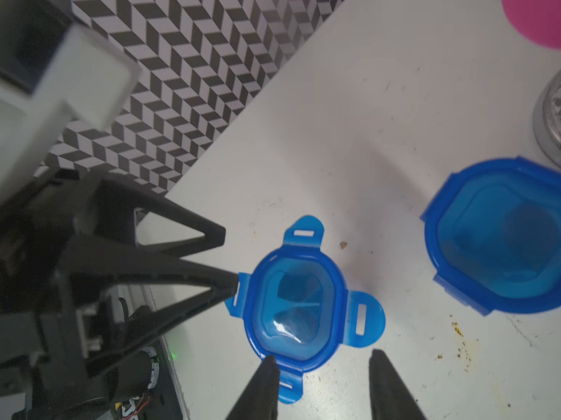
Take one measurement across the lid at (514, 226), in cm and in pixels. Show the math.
Physical size ~ 8.3 cm
Edge pixels: (504, 159), (528, 312)
Size in pixels = sqrt((528 - 504)**2 + (312 - 159)**2) = 155 px
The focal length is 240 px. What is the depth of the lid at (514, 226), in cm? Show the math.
Distance from the camera = focal length * physical size / size in pixels = 240 * 8.3 / 155 = 12.9 cm
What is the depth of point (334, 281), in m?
0.172
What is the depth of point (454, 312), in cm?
26.0
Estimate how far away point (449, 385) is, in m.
0.246
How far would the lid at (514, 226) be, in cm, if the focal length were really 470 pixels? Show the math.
Distance from the camera = focal length * physical size / size in pixels = 470 * 8.3 / 155 = 25.2 cm
